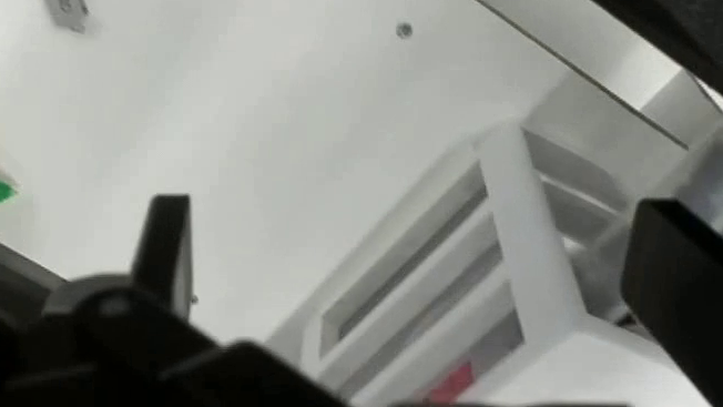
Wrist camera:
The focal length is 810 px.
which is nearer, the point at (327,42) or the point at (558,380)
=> the point at (558,380)
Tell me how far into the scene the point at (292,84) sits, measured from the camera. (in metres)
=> approx. 0.440 metres
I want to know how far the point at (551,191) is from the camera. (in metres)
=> approx. 0.400 metres
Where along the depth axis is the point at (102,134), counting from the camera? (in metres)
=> approx. 0.456 metres
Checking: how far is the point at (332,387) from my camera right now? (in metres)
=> approx. 0.443 metres
